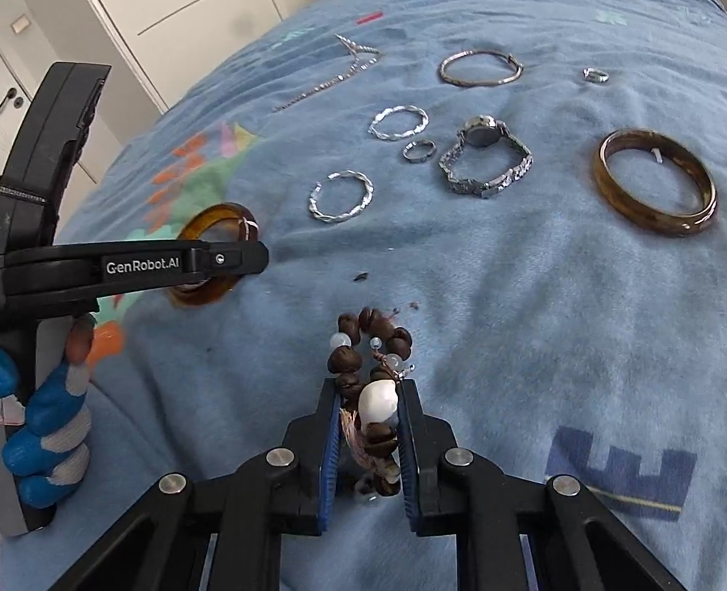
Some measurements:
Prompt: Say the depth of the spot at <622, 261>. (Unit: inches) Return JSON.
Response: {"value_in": 4.6}

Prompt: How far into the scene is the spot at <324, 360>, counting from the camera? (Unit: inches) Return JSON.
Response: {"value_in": 5.6}

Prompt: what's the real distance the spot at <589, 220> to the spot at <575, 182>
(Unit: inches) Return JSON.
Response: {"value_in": 1.0}

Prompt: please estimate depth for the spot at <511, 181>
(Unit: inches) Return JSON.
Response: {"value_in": 6.3}

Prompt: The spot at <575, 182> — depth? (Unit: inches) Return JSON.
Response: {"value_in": 5.7}

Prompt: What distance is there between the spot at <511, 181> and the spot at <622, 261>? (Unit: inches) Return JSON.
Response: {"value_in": 2.7}

